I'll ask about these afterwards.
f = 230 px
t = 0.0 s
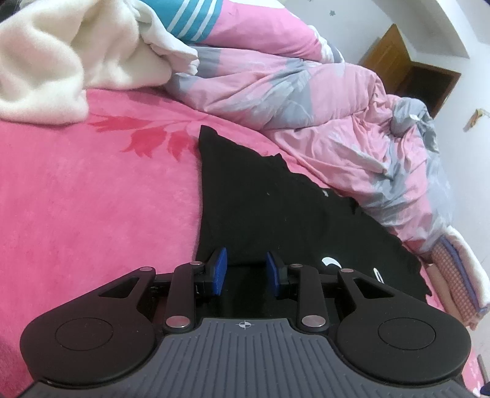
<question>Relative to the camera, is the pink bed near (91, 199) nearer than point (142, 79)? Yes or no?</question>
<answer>Yes</answer>
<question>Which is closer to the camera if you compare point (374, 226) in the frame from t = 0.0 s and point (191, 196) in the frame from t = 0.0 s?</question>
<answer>Of the two, point (374, 226) in the frame from t = 0.0 s and point (191, 196) in the frame from t = 0.0 s, the one nearest the camera is point (191, 196) in the frame from t = 0.0 s.</answer>
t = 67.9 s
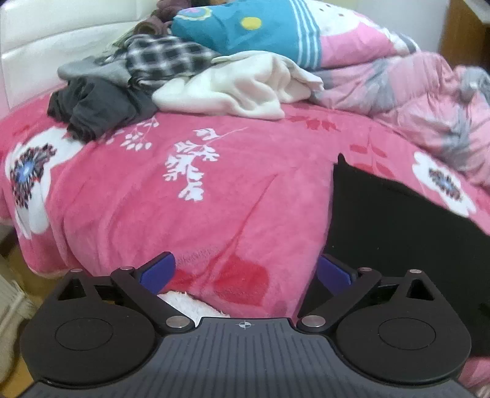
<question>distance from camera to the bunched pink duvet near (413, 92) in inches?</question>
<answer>The distance between the lens and the bunched pink duvet near (413, 92) is 21.7 inches.</answer>
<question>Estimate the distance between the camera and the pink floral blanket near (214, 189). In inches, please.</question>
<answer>Measured from the camera, the pink floral blanket near (214, 189) is 10.3 inches away.</answer>
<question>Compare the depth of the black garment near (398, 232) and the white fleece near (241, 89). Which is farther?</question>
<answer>Looking at the black garment near (398, 232) and the white fleece near (241, 89), the one further back is the white fleece.</answer>
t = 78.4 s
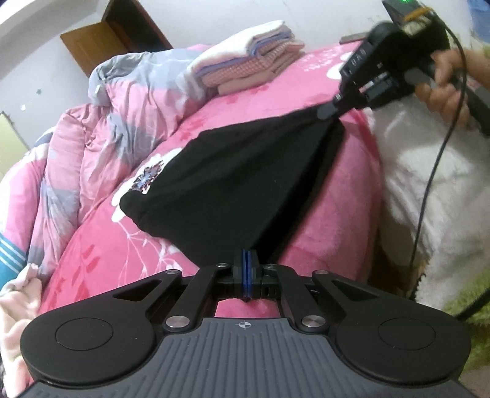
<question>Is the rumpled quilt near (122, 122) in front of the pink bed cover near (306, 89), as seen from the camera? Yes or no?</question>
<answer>No</answer>
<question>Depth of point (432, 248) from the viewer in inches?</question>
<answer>By my estimate, point (432, 248) is 6.9 inches from the camera.</answer>
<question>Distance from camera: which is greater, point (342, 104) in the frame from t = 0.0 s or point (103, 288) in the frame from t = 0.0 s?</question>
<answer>Seen from the camera, of point (342, 104) in the frame from t = 0.0 s and point (103, 288) in the frame from t = 0.0 s the further one is point (342, 104) in the frame from t = 0.0 s.</answer>
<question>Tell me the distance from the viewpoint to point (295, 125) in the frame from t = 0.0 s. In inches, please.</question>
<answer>The depth of point (295, 125) in the frame from t = 0.0 s is 17.6 inches.</answer>
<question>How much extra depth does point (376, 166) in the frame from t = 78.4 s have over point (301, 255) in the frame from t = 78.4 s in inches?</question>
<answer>Compared with point (301, 255) in the frame from t = 78.4 s, point (376, 166) in the frame from t = 78.4 s is farther from the lens by 2.8 inches.</answer>
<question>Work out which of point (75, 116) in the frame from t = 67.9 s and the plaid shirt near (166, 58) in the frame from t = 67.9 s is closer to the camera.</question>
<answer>Measured from the camera, the closer of point (75, 116) in the frame from t = 67.9 s and the plaid shirt near (166, 58) in the frame from t = 67.9 s is point (75, 116) in the frame from t = 67.9 s.</answer>
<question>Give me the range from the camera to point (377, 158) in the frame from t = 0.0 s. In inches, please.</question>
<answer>The range from the camera to point (377, 158) in the frame from t = 0.0 s is 19.1 inches.</answer>
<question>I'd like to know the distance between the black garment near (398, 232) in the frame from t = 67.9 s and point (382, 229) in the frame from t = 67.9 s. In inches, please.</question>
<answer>The vector from the black garment near (398, 232) in the frame from t = 67.9 s to point (382, 229) in the frame from t = 67.9 s has a length of 1.1 inches.</answer>
